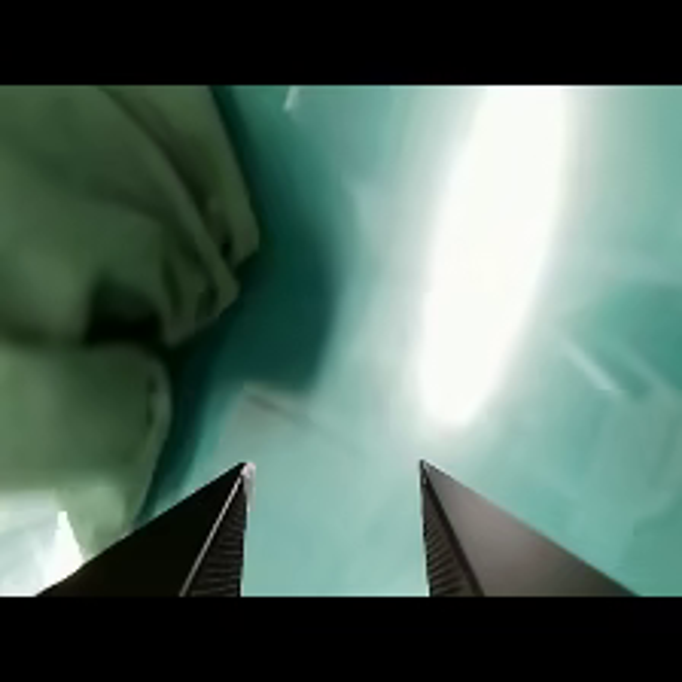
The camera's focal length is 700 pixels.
Input: Which is the more distant of point (245,482) and point (266,455)?
Output: Point (266,455).
Input: Which is farther away in this picture, point (333,150) or point (519,525)?
Output: Point (333,150).
Input: depth of point (266,235) relative to point (583,193), how much more
Answer in millimetres.
Output: About 72 mm.
Input: Work out how far point (376,558) is from the camera's viewpoint. Answer in millimetres.
Output: About 288 mm.
Input: How distant is point (245,482) from point (333,150)? Answer in millimetres.
Output: About 148 mm.
Input: Any idea how far point (583,193) is from point (266,235)? Answer in millimetres.
Output: About 122 mm.
Input: How far is it from point (266,455) over to point (519,525)? Answer in millimetres.
Output: About 187 mm.
